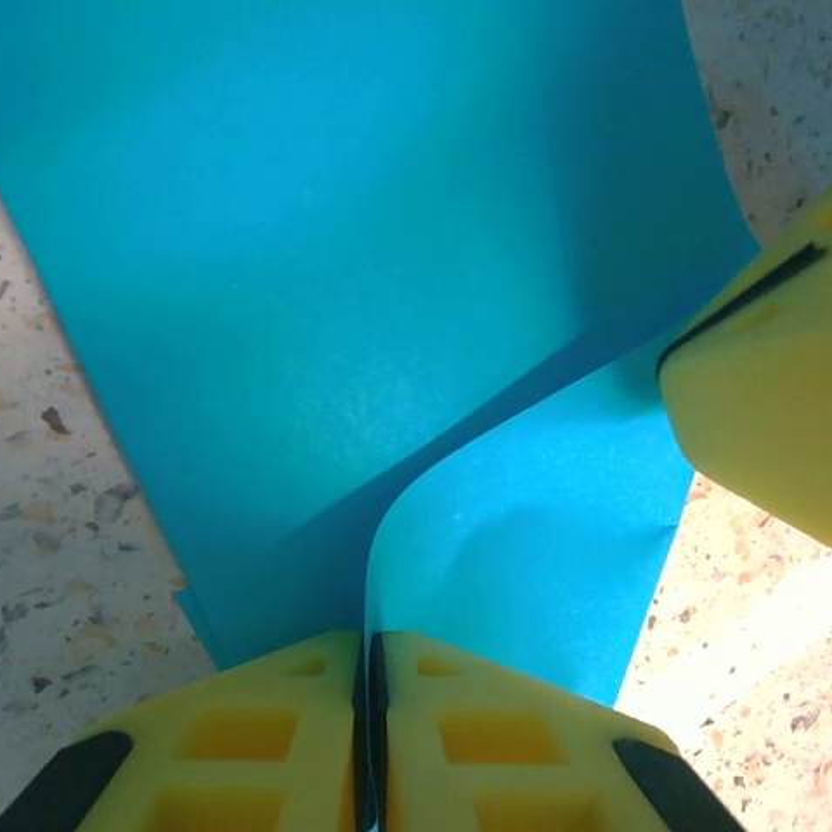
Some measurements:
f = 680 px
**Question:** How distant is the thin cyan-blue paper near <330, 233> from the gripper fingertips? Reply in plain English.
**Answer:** The gap between the jaw tips and the thin cyan-blue paper near <330, 233> is about 58 mm.

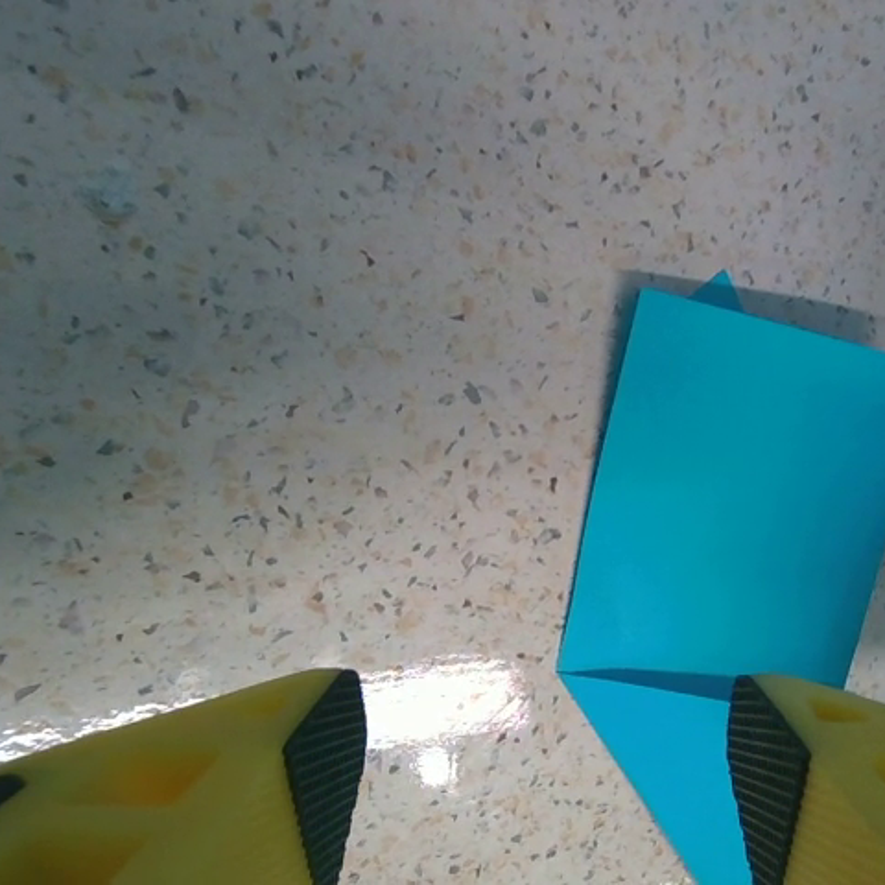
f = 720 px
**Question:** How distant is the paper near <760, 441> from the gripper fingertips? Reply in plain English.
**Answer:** The gap between the jaw tips and the paper near <760, 441> is about 116 mm.

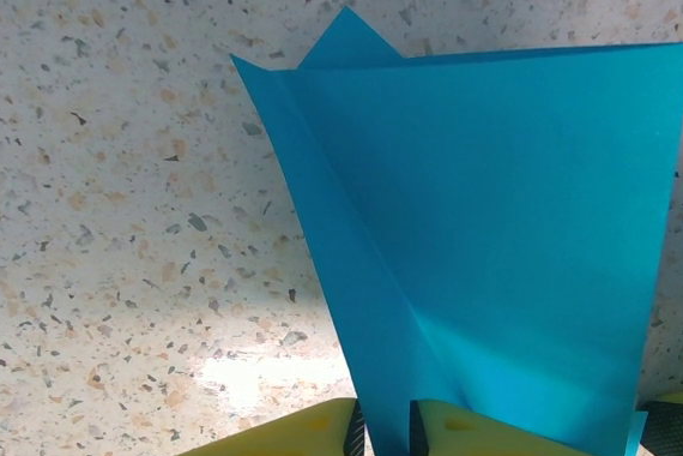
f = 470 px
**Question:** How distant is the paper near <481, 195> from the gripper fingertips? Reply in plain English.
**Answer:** The gap between the jaw tips and the paper near <481, 195> is about 52 mm.

